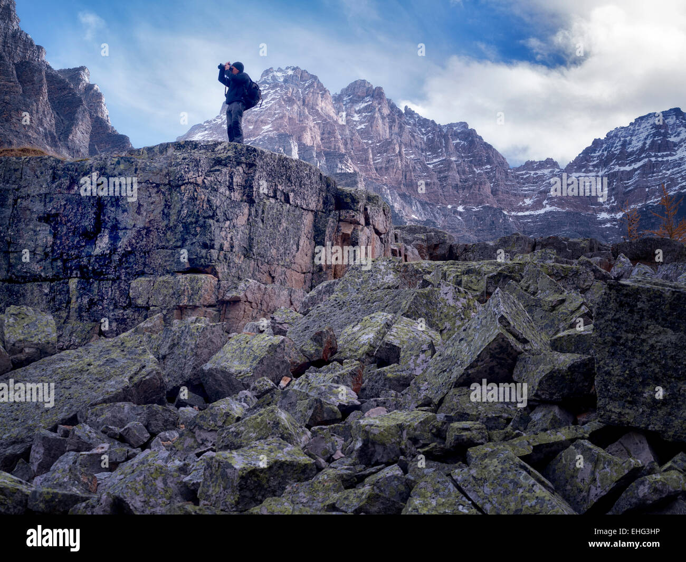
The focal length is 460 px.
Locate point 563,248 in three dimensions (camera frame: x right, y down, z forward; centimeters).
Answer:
(1189, -174, 2462)

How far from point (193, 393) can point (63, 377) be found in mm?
2189

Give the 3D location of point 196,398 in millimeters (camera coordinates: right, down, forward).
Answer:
(-2592, 2075, 8047)

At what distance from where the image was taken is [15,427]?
6.83 m

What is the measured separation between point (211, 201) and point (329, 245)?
15.1ft

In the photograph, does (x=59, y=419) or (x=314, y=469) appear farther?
(x=59, y=419)

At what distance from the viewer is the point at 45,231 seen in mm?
14859

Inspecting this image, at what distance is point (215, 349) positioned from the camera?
9.31m

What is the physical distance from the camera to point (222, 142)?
16438 mm

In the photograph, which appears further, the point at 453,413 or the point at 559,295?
the point at 559,295

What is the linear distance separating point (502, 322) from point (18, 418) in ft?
23.7

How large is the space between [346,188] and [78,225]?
950 cm

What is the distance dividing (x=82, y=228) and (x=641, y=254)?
75.3 feet

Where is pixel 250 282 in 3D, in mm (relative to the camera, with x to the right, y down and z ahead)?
(-2891, 33, 14328)

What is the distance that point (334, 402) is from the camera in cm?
596

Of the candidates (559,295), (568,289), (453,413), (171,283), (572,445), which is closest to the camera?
(572,445)

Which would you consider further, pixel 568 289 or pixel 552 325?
pixel 568 289

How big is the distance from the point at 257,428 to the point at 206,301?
9142 millimetres

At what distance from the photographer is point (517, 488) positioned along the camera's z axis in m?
3.43

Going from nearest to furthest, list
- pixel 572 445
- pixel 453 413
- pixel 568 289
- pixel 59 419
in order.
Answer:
pixel 572 445, pixel 453 413, pixel 59 419, pixel 568 289

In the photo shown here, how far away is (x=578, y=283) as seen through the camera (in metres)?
12.0

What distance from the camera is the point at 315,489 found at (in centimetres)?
408

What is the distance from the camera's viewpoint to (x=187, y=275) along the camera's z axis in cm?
1383
